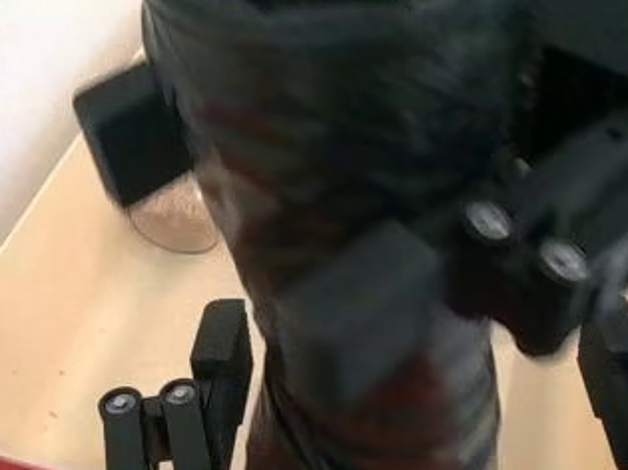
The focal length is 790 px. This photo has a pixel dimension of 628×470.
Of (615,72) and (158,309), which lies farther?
(158,309)

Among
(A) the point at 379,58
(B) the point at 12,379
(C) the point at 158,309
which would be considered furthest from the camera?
(C) the point at 158,309

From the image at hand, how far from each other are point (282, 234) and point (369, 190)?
0.046 feet

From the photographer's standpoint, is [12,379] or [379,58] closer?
[379,58]

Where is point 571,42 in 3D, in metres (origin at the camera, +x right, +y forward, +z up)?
(0.033, 0.098, 0.025)

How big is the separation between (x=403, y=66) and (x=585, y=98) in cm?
3.0

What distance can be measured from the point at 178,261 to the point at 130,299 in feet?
0.11

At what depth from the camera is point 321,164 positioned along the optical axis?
0.09m

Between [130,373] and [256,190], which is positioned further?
[130,373]

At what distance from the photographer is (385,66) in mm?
82

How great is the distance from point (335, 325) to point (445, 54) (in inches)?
1.22

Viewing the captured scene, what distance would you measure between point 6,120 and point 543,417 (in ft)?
0.92

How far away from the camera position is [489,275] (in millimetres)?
85

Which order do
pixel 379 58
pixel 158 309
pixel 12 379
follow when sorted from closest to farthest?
pixel 379 58 < pixel 12 379 < pixel 158 309

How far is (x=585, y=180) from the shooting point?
0.09m

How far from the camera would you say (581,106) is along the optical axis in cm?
10.0

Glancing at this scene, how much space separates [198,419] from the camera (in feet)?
0.47

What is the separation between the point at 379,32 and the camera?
0.08 m

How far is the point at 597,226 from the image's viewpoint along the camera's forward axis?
85 mm

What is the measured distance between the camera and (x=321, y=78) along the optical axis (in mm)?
83

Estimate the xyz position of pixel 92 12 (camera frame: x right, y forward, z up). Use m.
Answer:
(-0.118, 0.436, 0.120)

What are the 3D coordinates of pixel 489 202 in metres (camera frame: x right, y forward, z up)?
(0.020, 0.089, 0.004)
